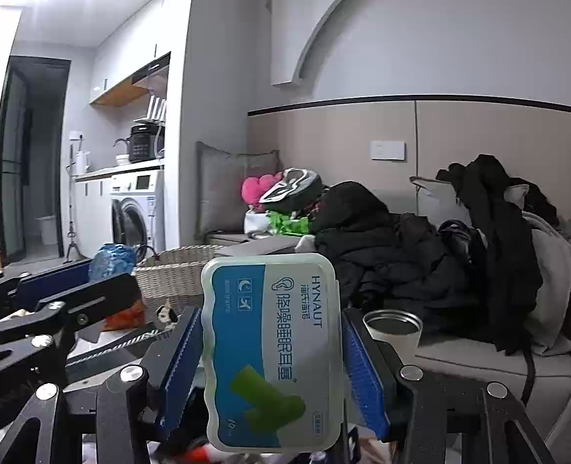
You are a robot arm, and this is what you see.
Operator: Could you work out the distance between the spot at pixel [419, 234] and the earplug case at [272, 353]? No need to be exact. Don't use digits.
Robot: Ninety-four centimetres.
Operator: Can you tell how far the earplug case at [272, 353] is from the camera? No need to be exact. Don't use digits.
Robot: Ten centimetres.
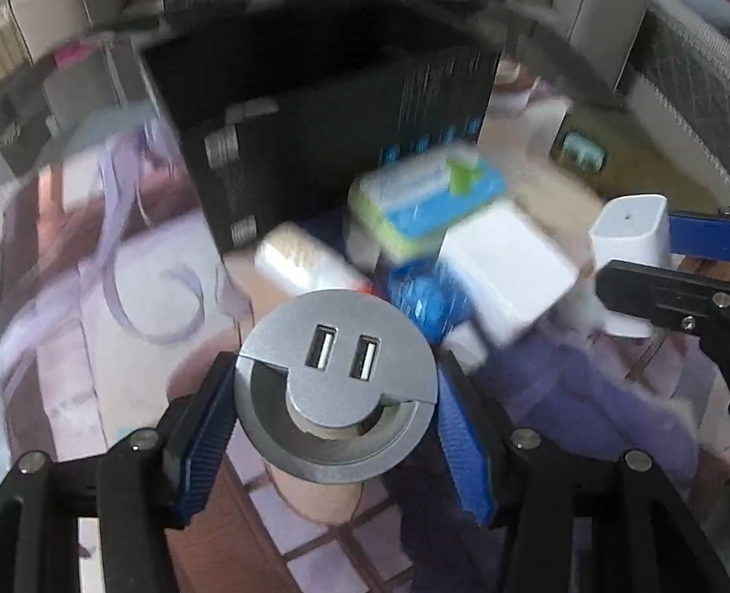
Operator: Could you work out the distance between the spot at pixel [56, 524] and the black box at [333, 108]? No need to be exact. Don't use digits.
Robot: Seventeen centimetres.
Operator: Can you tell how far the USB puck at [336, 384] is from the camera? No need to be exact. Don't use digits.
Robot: Eleven centimetres.
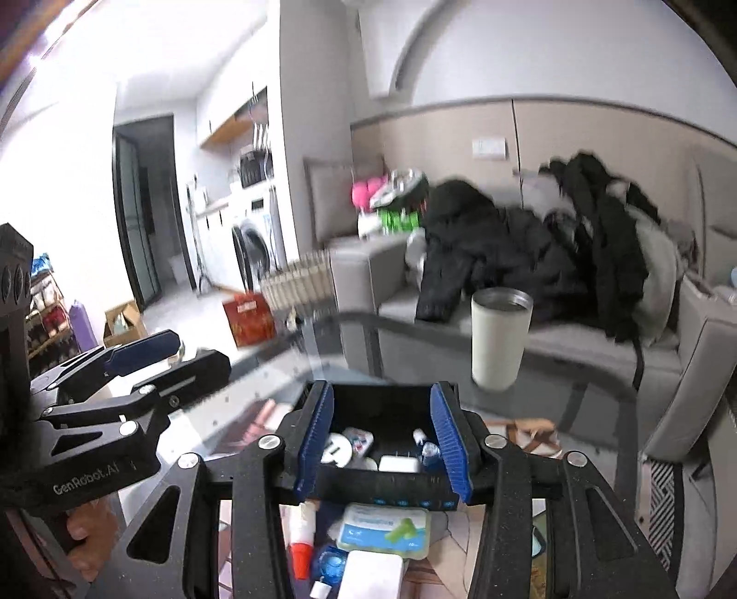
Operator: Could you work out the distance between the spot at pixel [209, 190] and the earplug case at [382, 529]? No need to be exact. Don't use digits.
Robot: Three hundred thirty-four centimetres.
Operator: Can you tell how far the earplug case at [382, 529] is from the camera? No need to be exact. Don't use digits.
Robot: Twenty centimetres.
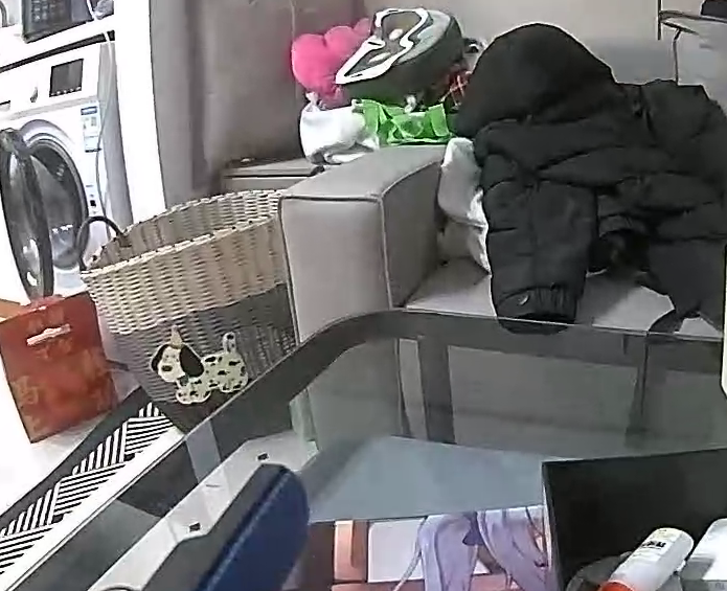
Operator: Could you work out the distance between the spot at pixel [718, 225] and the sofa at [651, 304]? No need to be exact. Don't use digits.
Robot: Fifteen centimetres.
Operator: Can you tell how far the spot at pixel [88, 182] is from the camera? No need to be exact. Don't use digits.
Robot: One hundred forty-nine centimetres.
